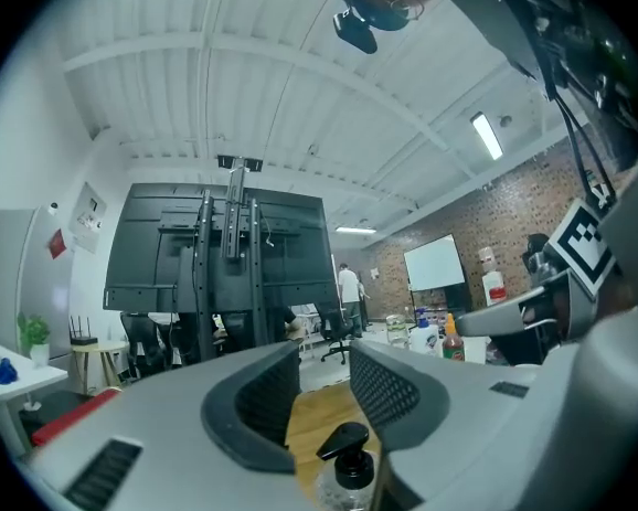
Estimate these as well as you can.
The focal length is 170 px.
How far does the camera sit from the surface at (474, 272)?
[a] 2.63 metres [b] 3.89 metres

[a] 2.63 metres

please estimate depth for the surface at (471, 180)
[a] 2.65 metres [b] 1.38 metres

[a] 2.65 metres

distance from camera to the surface at (331, 166)?
[a] 2.53 metres [b] 3.91 metres [c] 1.06 metres [d] 1.64 metres

[a] 2.53 metres

What distance separates the surface at (294, 216) from the surface at (474, 272)?
[a] 5.79 metres [b] 3.73 metres

[b] 3.73 metres

From the camera's point of view, is the surface at (470, 237) more than 1 metre away?
[a] No [b] Yes

[b] Yes

Could you work out the distance between the surface at (471, 180) and the surface at (470, 237)?
[a] 1.28 metres [b] 3.25 metres [c] 2.04 metres [d] 5.17 metres

[a] 1.28 metres

Which is closer to the camera if you compare the surface at (294, 216) and the surface at (460, 204)?
[a] the surface at (460, 204) [b] the surface at (294, 216)

[b] the surface at (294, 216)

what is distance between the surface at (434, 119) and the surface at (331, 166)
[a] 1.70 metres [b] 3.24 metres

[a] 1.70 metres

